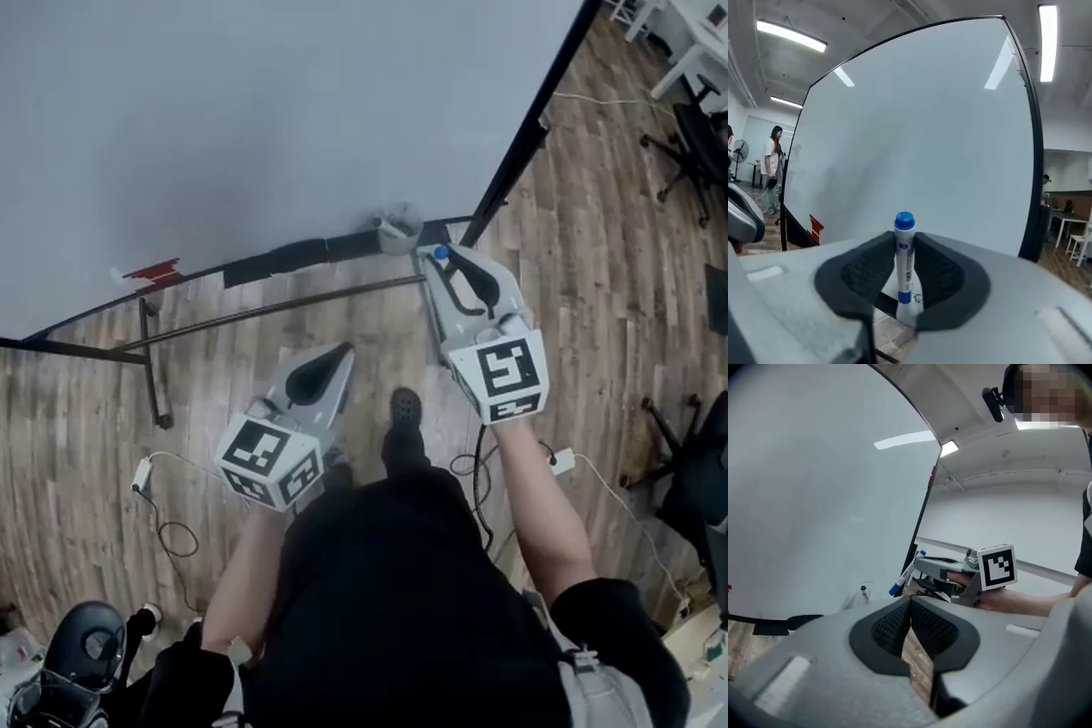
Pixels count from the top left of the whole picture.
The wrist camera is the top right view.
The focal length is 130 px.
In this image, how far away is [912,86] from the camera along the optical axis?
1.004 feet

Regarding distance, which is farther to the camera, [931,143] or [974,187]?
[931,143]

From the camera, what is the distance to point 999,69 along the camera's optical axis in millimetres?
209

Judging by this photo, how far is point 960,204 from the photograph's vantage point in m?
0.252

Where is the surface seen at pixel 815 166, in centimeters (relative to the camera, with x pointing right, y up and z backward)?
(-41.0, 6.2, -48.3)

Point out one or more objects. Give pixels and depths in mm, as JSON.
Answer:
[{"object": "blue cap", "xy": [904, 221], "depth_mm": 107}]

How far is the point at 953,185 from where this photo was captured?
259mm

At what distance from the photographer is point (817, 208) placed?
45.6cm

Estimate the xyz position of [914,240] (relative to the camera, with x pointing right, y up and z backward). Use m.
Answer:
(0.004, -0.051, -0.110)

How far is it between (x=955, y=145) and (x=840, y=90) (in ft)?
1.854

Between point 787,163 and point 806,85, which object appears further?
point 806,85

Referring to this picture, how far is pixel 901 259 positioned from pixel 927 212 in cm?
16.7

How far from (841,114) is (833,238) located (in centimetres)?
46.9

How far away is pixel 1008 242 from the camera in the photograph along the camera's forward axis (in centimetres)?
20.9

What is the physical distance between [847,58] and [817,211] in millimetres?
3718

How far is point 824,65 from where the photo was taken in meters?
2.252

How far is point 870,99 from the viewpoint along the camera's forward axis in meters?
0.367

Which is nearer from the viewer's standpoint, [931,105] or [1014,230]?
[1014,230]
